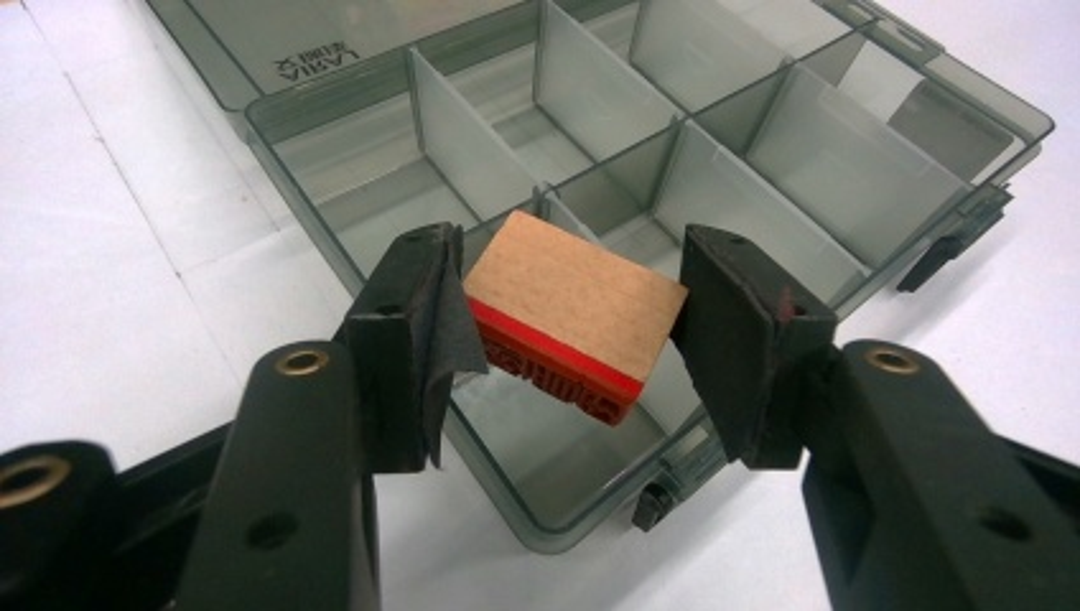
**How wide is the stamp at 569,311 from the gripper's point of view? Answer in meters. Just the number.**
0.038

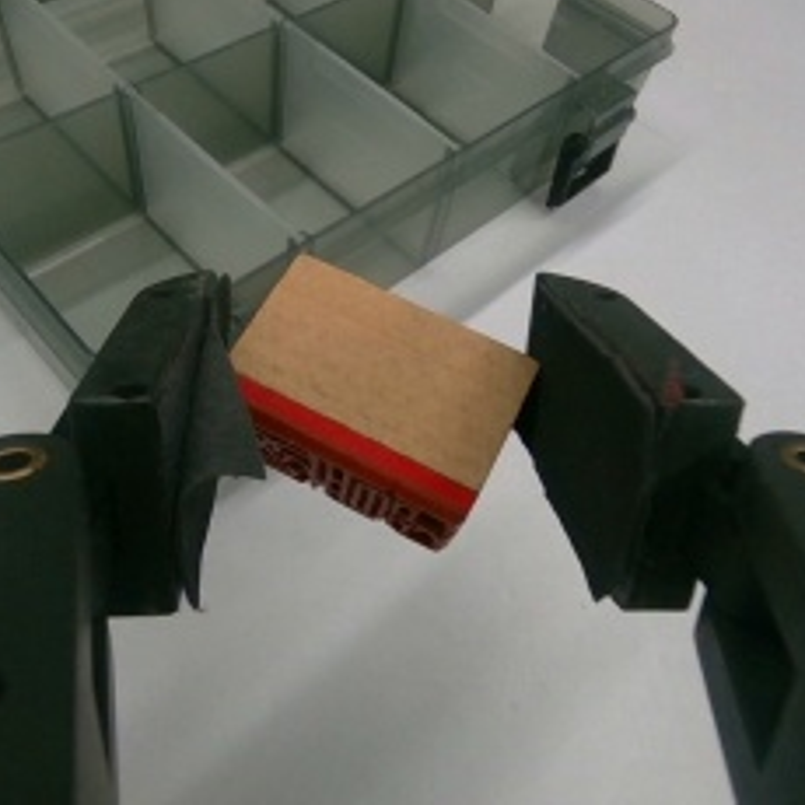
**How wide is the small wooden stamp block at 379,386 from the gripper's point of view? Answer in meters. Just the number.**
0.038

